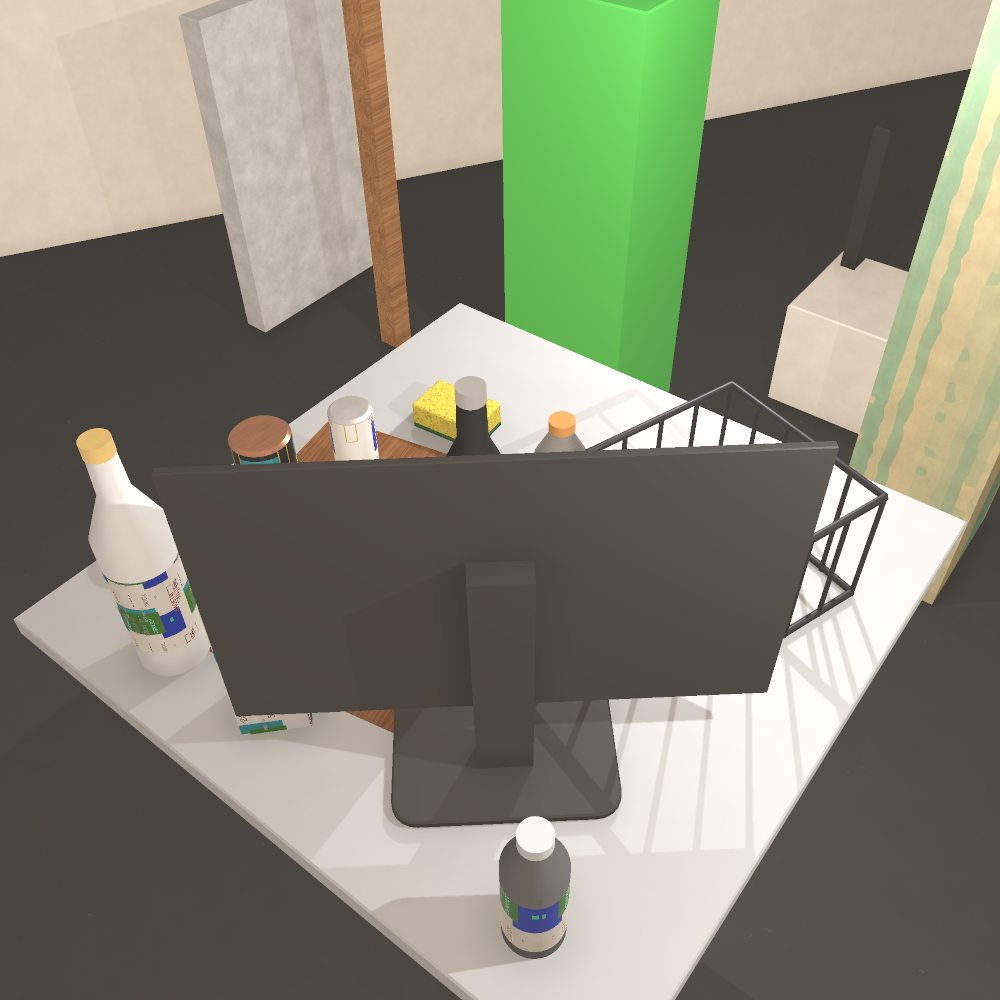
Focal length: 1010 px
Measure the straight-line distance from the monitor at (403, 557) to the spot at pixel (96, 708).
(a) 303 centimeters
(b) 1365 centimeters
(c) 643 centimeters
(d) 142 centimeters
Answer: d
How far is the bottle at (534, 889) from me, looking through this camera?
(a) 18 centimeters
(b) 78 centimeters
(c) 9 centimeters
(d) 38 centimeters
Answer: b
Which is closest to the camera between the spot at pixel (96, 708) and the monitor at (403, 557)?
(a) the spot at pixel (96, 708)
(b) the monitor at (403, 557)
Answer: b
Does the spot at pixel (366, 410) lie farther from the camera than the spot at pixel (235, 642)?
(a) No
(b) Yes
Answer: b
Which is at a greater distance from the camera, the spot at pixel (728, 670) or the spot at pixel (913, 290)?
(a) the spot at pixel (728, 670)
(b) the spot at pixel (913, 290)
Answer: b
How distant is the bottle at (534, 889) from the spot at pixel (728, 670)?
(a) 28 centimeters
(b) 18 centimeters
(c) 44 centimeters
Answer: a
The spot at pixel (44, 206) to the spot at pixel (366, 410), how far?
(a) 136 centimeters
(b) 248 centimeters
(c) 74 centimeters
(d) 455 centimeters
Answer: b
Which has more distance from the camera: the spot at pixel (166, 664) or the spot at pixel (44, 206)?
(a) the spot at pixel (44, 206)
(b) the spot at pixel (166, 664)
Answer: a
